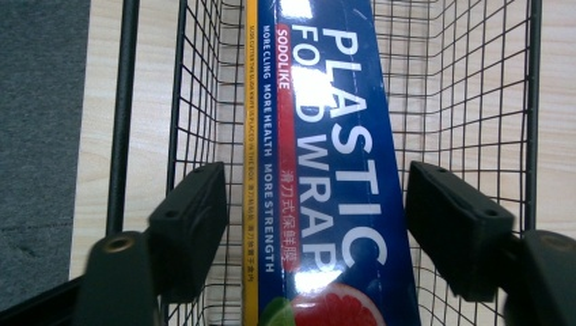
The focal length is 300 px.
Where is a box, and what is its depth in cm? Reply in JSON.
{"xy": [326, 264], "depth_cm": 8.1}
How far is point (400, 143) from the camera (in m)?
0.198
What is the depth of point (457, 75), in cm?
19.9
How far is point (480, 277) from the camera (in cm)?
6.2
